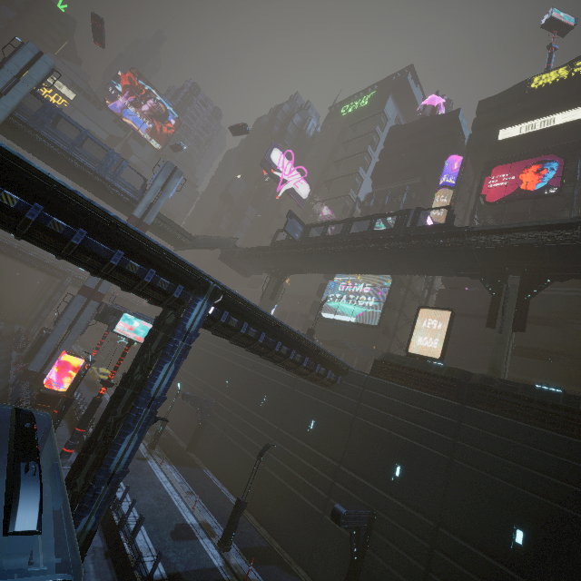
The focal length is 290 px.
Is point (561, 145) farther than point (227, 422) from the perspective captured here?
Yes

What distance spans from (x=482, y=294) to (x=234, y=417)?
26436 millimetres

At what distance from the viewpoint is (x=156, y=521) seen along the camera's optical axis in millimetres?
15695

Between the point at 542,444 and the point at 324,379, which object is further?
the point at 324,379

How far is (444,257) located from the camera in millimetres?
23641

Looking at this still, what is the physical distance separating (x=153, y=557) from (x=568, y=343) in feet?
99.9

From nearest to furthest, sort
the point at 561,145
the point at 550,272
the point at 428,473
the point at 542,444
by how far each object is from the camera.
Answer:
the point at 542,444 → the point at 428,473 → the point at 550,272 → the point at 561,145

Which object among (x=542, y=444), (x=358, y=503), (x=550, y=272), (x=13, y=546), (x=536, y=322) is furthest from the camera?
(x=536, y=322)

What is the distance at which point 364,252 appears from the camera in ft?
91.8

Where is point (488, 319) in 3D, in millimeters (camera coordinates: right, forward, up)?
(14136, 20703, -2038)

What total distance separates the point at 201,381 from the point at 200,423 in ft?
17.0

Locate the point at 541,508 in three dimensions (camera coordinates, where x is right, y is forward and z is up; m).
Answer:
(10.67, 12.35, -9.28)

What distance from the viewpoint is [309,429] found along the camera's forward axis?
21.4m

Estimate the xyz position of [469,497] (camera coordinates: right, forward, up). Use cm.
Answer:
(870, 1409, -1006)

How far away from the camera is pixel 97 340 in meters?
66.6

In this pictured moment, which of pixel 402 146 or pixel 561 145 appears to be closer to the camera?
pixel 561 145

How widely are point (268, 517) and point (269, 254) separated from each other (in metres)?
27.6

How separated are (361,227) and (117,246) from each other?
26354mm

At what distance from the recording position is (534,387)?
1517 cm

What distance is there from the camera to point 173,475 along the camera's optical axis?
21812 mm

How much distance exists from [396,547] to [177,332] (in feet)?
50.7

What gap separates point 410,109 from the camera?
7062cm

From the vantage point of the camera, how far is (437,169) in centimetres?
4347
